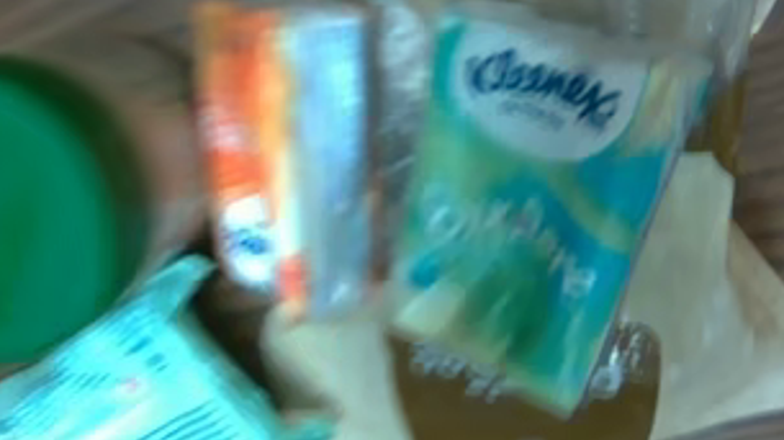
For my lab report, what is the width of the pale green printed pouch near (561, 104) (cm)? I'd say 4.7 cm.
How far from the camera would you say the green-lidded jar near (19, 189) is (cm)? Maybe 17.1 cm.
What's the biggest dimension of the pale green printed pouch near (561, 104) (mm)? I'd guess 75 mm.
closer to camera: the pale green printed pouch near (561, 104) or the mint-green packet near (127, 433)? It's the pale green printed pouch.
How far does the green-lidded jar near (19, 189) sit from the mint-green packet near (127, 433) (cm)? Roughly 11.4 cm in a straight line.
